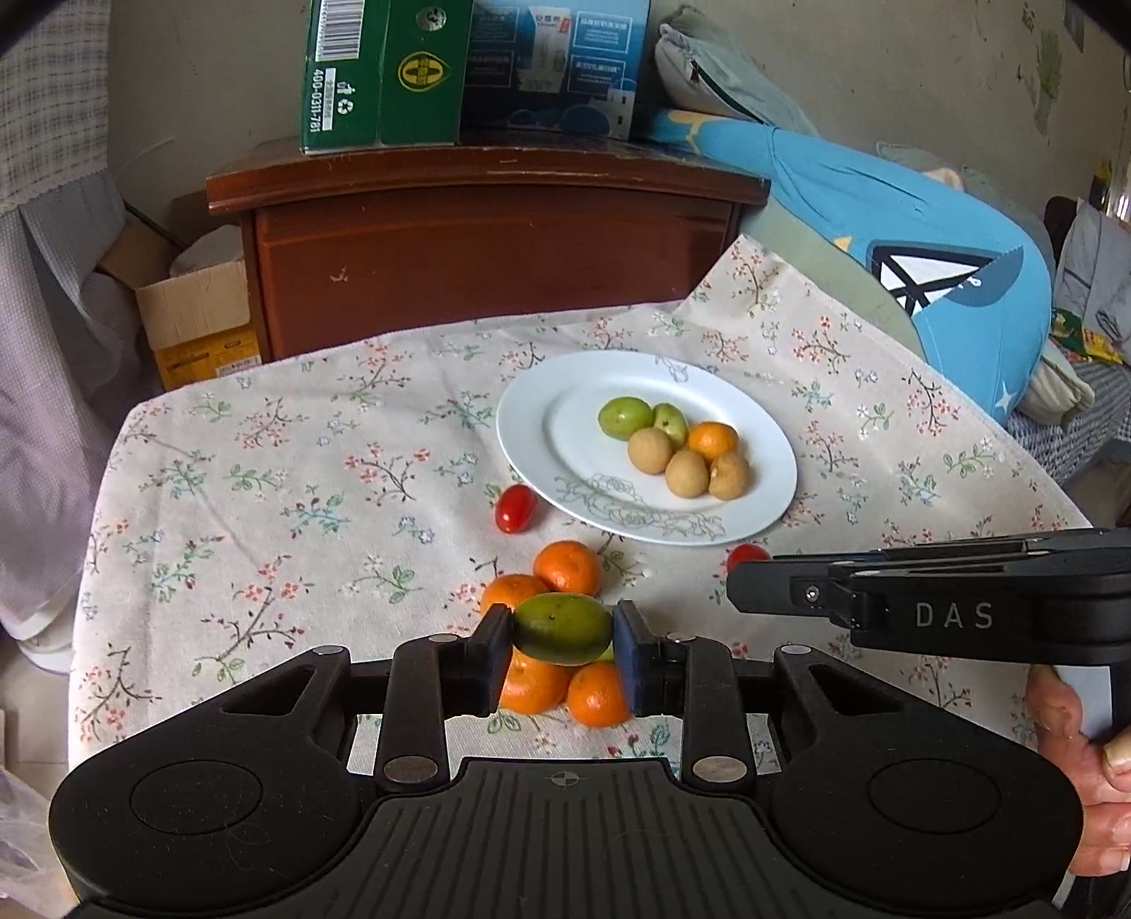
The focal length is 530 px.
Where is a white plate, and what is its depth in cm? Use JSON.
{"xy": [551, 438], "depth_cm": 34.4}
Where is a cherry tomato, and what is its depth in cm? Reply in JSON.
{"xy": [516, 505], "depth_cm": 28.3}
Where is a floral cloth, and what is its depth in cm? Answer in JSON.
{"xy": [284, 508], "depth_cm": 27.7}
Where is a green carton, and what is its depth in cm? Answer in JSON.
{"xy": [387, 65], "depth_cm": 25.7}
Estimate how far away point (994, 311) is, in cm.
27.4
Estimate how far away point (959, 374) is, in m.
0.315
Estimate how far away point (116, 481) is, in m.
0.264
